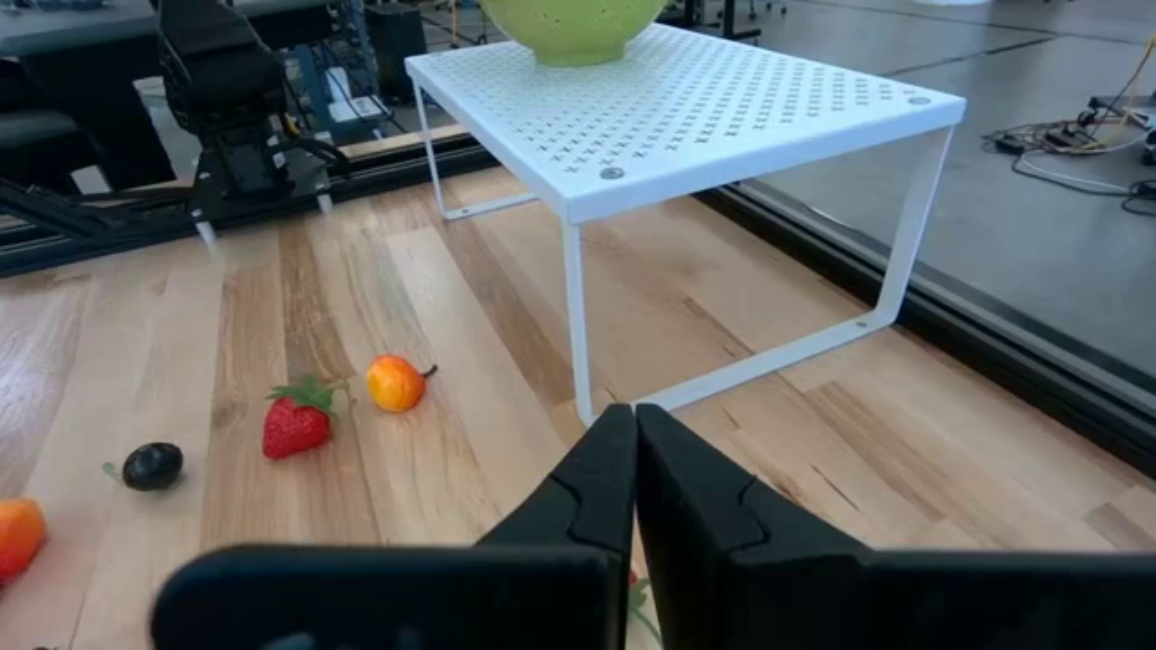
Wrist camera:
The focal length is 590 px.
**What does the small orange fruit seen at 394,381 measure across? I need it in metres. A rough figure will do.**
0.03 m.

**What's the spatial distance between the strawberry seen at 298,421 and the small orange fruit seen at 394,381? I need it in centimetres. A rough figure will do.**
5 cm.

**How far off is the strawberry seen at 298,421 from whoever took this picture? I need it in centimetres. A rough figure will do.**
30 cm.

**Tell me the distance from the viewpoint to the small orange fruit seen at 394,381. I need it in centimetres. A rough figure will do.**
33 cm.

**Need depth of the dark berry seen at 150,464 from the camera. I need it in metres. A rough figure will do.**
0.29 m.

